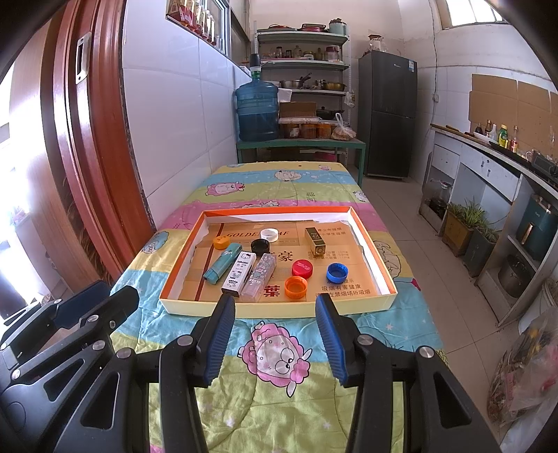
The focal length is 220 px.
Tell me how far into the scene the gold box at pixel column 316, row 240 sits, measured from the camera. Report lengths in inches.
13.0 in

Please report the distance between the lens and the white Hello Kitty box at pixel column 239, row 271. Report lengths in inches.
11.7 in

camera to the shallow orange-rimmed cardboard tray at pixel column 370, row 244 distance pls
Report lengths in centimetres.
31.6 cm

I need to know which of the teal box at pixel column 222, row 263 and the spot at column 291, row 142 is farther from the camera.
The spot at column 291, row 142

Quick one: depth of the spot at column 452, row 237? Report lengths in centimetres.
105.5 cm

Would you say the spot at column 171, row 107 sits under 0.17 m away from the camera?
No

